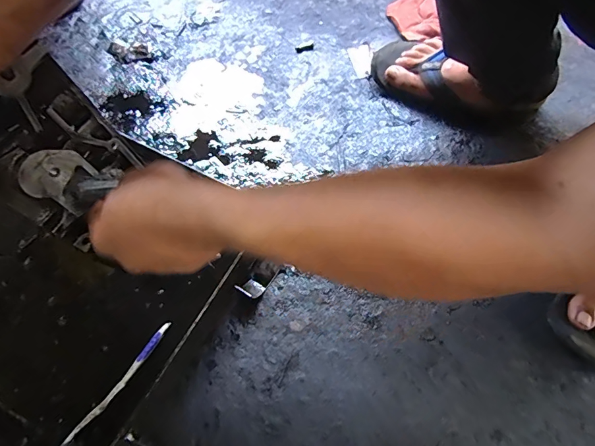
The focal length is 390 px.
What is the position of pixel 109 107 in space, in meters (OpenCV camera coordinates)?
(-0.307, -0.192, 0.673)

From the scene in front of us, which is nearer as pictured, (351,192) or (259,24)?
(351,192)

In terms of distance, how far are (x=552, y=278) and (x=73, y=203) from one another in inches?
16.35

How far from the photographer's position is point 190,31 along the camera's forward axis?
0.727 metres

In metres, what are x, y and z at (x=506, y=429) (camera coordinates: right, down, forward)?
(0.231, 0.227, 0.407)

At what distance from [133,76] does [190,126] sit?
6.37 inches

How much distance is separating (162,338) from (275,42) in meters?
0.521

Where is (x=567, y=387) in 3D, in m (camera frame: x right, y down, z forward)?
(0.305, 0.184, 0.410)

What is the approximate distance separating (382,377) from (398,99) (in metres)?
0.422

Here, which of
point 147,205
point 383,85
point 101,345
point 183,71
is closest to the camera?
point 147,205

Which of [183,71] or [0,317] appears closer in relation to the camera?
[0,317]

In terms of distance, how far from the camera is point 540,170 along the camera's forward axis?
0.195 metres

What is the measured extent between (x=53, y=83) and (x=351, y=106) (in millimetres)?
403

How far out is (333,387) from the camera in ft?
1.473

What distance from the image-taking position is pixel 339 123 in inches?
23.95

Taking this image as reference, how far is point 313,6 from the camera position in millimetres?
726

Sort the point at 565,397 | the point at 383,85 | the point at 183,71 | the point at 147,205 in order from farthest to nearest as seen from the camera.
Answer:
the point at 183,71 > the point at 383,85 > the point at 565,397 > the point at 147,205

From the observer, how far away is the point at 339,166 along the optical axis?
0.573 metres

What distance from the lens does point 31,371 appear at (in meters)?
0.487

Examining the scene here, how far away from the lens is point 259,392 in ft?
1.488

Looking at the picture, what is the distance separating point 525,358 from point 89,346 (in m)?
0.518

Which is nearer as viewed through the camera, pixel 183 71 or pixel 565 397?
pixel 565 397

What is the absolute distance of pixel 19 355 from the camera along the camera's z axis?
49.7cm
